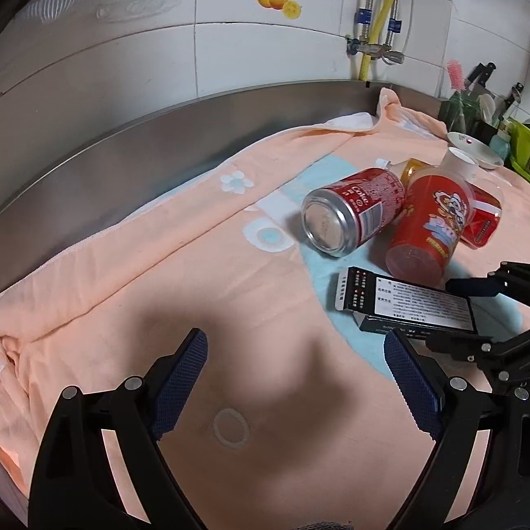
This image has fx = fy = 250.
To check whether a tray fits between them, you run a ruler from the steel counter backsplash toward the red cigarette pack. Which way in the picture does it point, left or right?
right

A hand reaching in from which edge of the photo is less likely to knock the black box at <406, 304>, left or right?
left

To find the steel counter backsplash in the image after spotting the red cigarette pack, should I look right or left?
left

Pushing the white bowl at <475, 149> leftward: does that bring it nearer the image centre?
yes

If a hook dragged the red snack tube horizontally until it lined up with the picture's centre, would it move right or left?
left

